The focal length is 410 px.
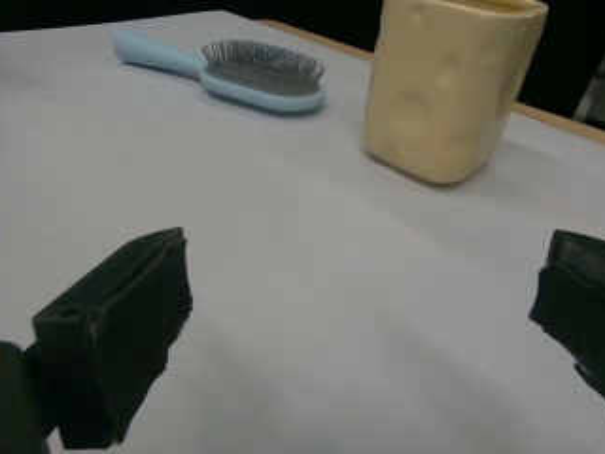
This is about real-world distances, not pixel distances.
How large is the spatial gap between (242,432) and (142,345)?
0.089 meters

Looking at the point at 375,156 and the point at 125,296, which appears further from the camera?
the point at 375,156

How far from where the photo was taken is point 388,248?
227mm

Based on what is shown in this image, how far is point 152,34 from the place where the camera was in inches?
20.16

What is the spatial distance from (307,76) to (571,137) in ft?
0.826

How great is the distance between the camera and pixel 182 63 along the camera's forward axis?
0.396 m

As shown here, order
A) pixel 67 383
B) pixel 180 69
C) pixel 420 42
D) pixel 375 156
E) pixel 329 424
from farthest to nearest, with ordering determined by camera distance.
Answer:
pixel 180 69 > pixel 375 156 > pixel 420 42 > pixel 329 424 > pixel 67 383

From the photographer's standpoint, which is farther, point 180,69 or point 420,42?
point 180,69

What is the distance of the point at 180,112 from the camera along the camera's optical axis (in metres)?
0.347

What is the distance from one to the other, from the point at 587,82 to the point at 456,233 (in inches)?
63.03

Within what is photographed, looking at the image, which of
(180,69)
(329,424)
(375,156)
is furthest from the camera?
(180,69)

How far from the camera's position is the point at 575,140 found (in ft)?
1.191

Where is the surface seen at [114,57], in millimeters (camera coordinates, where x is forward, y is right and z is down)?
(442, -199, -180)

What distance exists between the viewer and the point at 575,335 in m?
0.075

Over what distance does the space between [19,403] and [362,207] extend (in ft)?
0.720

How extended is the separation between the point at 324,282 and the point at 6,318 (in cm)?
13.8

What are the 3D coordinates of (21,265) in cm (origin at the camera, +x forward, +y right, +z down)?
(20.1, -13.4, 1.9)

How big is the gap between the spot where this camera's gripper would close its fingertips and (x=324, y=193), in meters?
0.156

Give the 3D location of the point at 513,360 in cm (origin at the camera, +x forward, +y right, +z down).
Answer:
(17.3, 9.1, 5.8)

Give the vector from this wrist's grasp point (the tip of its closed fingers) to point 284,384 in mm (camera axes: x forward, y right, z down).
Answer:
(48, -21, 55)

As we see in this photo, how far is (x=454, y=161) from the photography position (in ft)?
0.864

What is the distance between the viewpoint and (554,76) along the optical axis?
4.835ft

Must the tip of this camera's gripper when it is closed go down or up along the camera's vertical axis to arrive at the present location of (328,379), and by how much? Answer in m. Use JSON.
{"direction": "down", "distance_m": 0.054}

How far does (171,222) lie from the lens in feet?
0.765

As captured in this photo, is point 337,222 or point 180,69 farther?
point 180,69

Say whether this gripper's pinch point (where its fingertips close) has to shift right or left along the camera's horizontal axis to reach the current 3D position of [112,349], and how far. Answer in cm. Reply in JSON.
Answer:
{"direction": "left", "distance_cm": 4.3}

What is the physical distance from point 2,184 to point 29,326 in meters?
0.122
